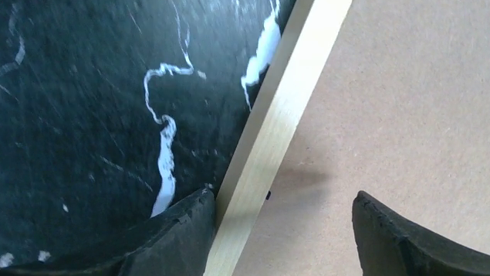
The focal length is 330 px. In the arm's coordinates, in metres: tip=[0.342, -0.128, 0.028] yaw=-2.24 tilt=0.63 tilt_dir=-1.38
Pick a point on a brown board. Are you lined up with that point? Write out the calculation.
Brown board: at (460, 106)
Spot straight below the gripper: (276, 188)
Gap right in the picture ≈ 0.110 m
Gap up in the picture ≈ 0.027 m
Picture right, in the arm's axes = (cos(yaw), sin(yaw)) = (cos(-2.24), sin(-2.24)) = (-0.620, -0.784)
Picture up, in the arm's axes = (-sin(yaw), cos(yaw)) = (0.784, -0.620)
Move = gap right × picture right + gap up × picture up = 0.110 × (-0.620, -0.784) + 0.027 × (0.784, -0.620) = (-0.047, -0.103) m
Goal = tip + move = (0.342, -0.128) + (-0.047, -0.103) = (0.295, -0.231) m
Length of the move = √((-0.047)² + (-0.103)²) = 0.113 m
Lined up (within 0.02 m)? 0.113 ≥ 0.02, so no
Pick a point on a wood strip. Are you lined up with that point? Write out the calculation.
Wood strip: at (275, 129)
Spot straight below the gripper: (276, 188)
Gap right in the picture ≈ -0.002 m
Gap up in the picture ≈ 0.029 m
Picture right, in the arm's axes = (cos(yaw), sin(yaw)) = (cos(-2.24), sin(-2.24)) = (-0.620, -0.784)
Picture up, in the arm's axes = (-sin(yaw), cos(yaw)) = (0.784, -0.620)
Move = gap right × picture right + gap up × picture up = -0.002 × (-0.620, -0.784) + 0.029 × (0.784, -0.620) = (0.024, -0.016) m
Goal = tip + move = (0.342, -0.128) + (0.024, -0.016) = (0.366, -0.144) m
Length of the move = √(0.024² + (-0.016)²) = 0.029 m
Lined up (within 0.02 m)? 0.029 ≥ 0.02, so no
